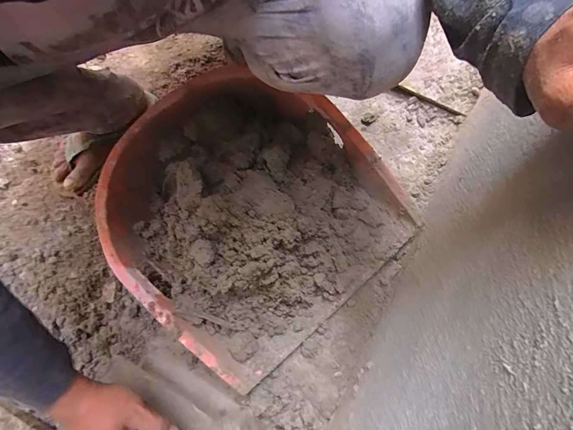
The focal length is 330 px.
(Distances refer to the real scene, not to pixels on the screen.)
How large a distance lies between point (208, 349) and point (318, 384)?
0.17 meters

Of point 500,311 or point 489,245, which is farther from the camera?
point 489,245

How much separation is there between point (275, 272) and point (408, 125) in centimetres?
39.6

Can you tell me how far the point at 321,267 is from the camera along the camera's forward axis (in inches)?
20.34

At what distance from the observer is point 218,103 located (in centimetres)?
53.4

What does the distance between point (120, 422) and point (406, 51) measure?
0.49 metres

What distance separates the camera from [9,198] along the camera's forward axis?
0.68m

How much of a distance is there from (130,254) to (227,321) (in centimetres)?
18.4

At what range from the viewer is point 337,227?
0.53 m

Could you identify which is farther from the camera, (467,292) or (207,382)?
(207,382)

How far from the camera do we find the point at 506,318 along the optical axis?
18.7cm

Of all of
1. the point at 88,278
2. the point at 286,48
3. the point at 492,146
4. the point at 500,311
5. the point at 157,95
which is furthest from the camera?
the point at 157,95

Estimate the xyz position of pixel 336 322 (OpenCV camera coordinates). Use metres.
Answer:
(0.080, 0.170, 0.524)

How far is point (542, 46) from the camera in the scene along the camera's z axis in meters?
0.17

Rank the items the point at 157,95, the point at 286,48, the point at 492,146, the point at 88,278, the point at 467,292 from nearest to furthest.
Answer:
the point at 467,292 → the point at 286,48 → the point at 492,146 → the point at 88,278 → the point at 157,95

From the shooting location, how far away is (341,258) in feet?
1.72

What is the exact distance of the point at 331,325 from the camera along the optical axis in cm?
52.4

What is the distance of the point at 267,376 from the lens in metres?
0.49

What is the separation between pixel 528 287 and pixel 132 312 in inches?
21.84

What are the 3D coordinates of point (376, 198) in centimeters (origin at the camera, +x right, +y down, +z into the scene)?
(14.7, -2.6, 53.2)

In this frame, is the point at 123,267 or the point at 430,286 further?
the point at 123,267

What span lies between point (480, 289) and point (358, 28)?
0.22m

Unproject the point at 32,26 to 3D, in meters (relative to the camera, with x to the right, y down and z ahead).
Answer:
(-0.177, -0.132, 0.240)
